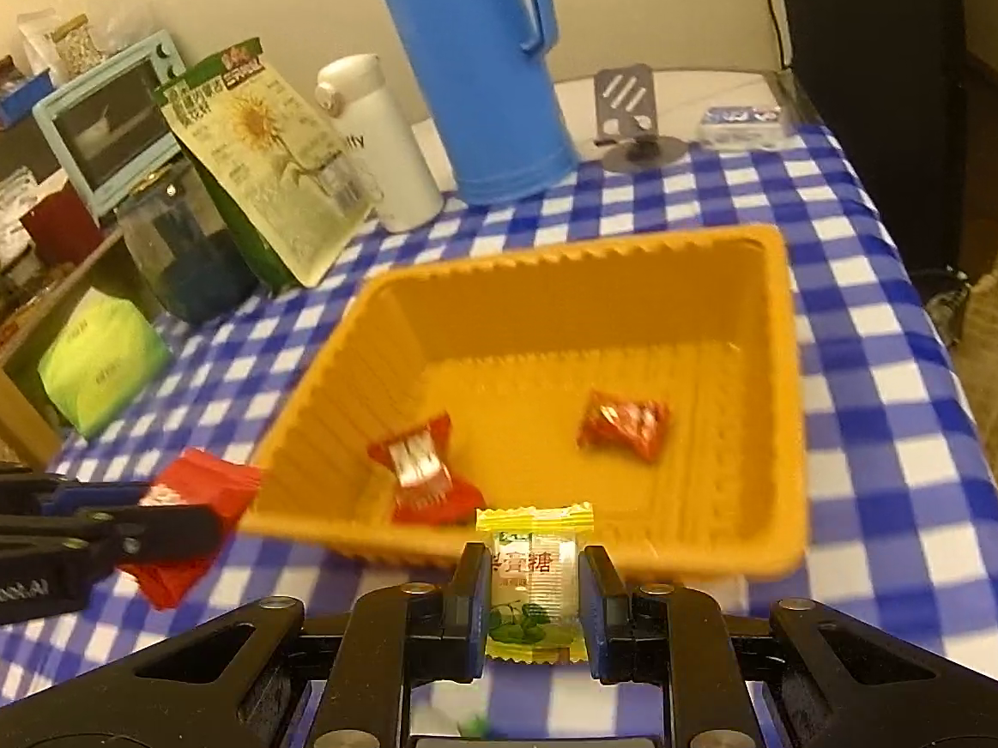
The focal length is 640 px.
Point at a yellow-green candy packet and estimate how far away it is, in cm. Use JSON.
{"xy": [535, 576], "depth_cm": 13.2}
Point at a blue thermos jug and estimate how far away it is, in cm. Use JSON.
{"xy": [474, 38], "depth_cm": 50.3}
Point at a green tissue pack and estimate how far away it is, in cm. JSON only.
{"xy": [99, 363], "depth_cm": 53.5}
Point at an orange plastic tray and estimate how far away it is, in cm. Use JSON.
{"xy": [783, 346], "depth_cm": 26.8}
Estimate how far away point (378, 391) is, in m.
0.404
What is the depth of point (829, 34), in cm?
75.0
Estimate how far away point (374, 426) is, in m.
0.394
